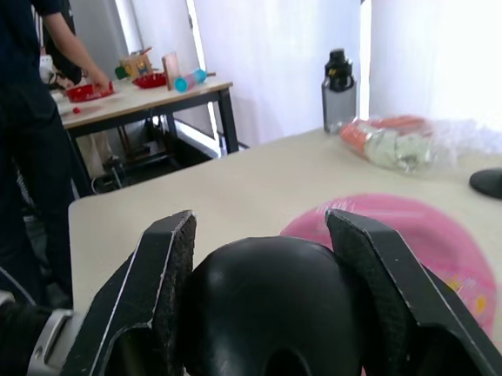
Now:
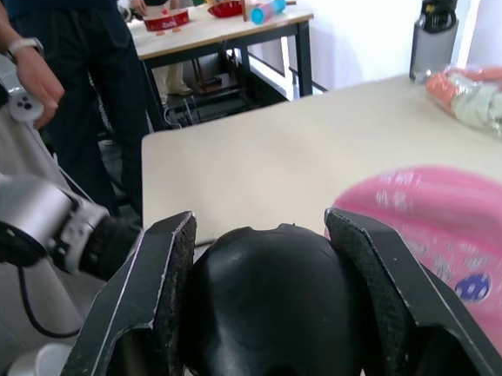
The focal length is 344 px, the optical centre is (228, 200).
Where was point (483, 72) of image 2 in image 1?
[383, 121]
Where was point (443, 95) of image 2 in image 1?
[355, 142]
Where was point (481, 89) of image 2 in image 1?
[385, 134]
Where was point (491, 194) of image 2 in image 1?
[419, 211]
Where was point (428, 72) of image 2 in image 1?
[339, 123]
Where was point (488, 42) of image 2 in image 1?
[381, 100]
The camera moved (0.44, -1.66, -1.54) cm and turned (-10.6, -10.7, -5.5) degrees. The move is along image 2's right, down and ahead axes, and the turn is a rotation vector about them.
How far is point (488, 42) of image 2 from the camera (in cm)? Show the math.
Same point in image 1: (381, 100)
Lens distortion: small
Without the rotation = (381, 100) rotated by (10.6, 10.7, 5.5) degrees = (497, 31)
Parallax in y = 31 - 42 = -11 px
Pixels from centre = 31 - 200 = -169 px
Depth = (focal length * move down - pixels from centre * move ahead) / parallax = (344 * (-1.66) - (-169) * (-1.54)) / (-11) = (-571.04 - 260.26) / (-11) = -831.3 / (-11) = 75.6 cm
